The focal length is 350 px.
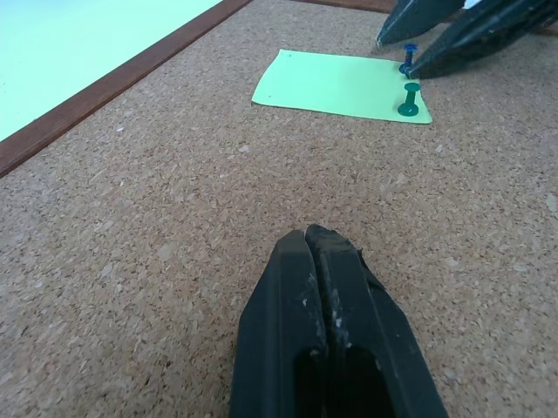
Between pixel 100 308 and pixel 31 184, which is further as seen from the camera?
pixel 31 184

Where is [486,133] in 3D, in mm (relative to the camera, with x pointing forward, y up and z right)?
(140, 32, 86)

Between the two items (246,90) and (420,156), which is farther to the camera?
(246,90)

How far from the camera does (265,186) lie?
12.4 cm

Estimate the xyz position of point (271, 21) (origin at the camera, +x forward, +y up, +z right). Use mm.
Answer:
(221, 123, -5)

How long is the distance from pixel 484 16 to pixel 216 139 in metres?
0.129

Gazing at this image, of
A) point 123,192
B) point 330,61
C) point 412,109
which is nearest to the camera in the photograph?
point 123,192

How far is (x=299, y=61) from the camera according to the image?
0.605ft

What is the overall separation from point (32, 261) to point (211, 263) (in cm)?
5.7

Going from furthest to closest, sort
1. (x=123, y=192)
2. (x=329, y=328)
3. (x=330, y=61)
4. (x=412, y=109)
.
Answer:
(x=330, y=61), (x=412, y=109), (x=123, y=192), (x=329, y=328)

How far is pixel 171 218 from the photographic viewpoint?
116 mm

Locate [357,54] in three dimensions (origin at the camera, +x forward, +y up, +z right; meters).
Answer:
(0.188, 0.086, 0.044)

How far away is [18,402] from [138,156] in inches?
3.48

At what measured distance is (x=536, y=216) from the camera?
11.1 cm

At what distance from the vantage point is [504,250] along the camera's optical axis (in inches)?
4.07

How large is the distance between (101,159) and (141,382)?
0.298ft

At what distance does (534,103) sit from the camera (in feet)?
0.500

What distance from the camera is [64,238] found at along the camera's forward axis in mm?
112

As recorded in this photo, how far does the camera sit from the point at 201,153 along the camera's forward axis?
0.137 meters

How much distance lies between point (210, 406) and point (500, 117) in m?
0.157

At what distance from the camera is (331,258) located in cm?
7.7

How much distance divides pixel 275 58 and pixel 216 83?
0.124ft
